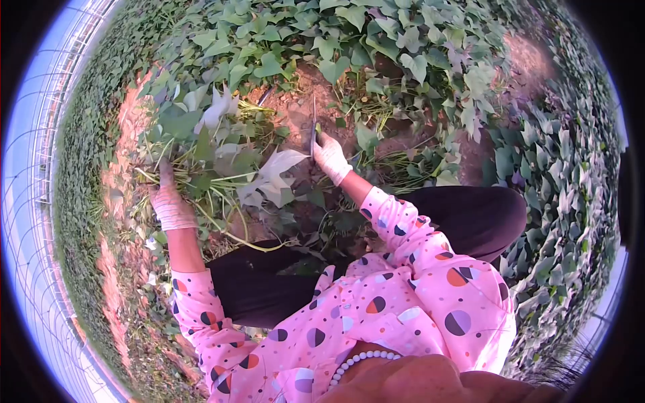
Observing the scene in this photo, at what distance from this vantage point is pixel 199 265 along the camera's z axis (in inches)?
11.96

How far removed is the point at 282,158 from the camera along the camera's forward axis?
0.326m

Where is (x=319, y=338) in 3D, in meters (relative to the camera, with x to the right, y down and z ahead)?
(0.001, 0.194, 0.240)

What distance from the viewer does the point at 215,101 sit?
387mm

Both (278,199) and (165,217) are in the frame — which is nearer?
(165,217)

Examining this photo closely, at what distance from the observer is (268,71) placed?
18.65 inches

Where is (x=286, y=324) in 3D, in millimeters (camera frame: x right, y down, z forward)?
(-53, 207, 294)

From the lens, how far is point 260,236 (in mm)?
813

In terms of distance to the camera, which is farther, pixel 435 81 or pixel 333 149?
pixel 435 81

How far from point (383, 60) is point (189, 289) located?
956mm

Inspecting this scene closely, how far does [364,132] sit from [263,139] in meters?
0.404

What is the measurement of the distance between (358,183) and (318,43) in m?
0.435

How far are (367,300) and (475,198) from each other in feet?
1.109

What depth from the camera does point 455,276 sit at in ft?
0.649

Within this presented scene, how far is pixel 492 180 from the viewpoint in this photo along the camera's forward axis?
64.8 centimetres

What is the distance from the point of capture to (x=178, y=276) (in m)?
0.272

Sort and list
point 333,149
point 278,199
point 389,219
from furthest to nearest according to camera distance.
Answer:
point 333,149
point 389,219
point 278,199

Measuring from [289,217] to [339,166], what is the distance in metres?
0.230

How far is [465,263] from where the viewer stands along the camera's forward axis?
21.9cm

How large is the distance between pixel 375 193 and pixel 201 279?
1.241 feet

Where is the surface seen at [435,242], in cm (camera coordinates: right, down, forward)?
(20.9, 7.7, 32.2)

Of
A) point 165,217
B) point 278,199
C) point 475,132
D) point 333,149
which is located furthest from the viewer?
point 475,132
